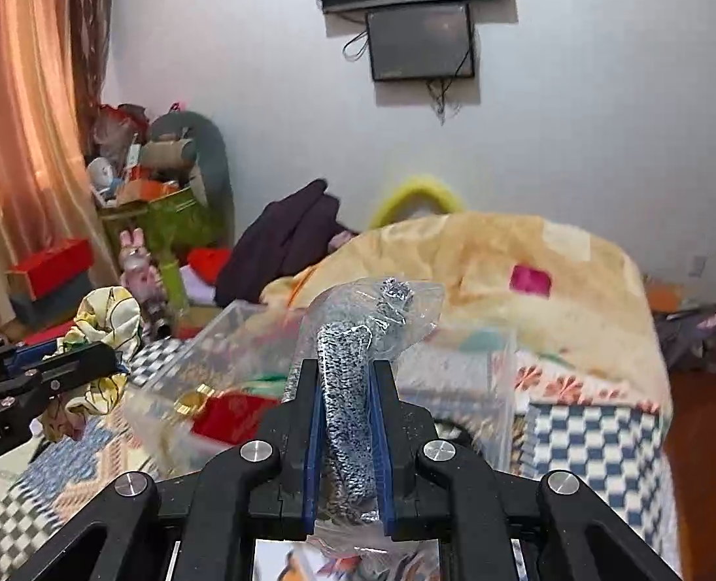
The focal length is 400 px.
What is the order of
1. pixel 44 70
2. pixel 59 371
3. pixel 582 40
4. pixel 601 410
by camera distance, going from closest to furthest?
pixel 59 371, pixel 601 410, pixel 582 40, pixel 44 70

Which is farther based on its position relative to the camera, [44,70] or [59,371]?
[44,70]

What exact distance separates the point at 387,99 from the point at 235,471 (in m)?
1.614

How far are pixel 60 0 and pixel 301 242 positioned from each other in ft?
6.323

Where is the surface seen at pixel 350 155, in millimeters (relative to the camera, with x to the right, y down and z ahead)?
(-30, -565, 1629)

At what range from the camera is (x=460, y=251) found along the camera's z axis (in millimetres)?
821

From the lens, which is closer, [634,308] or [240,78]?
[634,308]

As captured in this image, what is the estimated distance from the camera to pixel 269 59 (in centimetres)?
152.4

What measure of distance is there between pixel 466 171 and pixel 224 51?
3.988 feet

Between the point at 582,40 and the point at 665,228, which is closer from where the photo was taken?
the point at 582,40

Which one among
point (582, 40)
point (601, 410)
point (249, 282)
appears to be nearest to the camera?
point (601, 410)

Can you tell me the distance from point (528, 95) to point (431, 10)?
478 millimetres

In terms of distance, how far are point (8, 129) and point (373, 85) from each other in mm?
1641

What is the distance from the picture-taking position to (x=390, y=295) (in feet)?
0.458

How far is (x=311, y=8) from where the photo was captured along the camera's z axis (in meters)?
1.365

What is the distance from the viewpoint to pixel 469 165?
1495mm

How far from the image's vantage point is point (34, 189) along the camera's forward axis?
1351 mm

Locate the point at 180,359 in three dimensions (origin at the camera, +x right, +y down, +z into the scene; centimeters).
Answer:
(-14.3, 5.7, 30.3)

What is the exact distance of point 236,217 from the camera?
1950 millimetres

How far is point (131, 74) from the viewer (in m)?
1.737

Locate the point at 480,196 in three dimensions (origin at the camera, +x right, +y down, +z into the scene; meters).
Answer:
(0.491, -0.372, 1.537)

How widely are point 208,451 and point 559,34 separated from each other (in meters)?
1.613

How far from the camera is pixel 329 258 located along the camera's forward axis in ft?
3.089
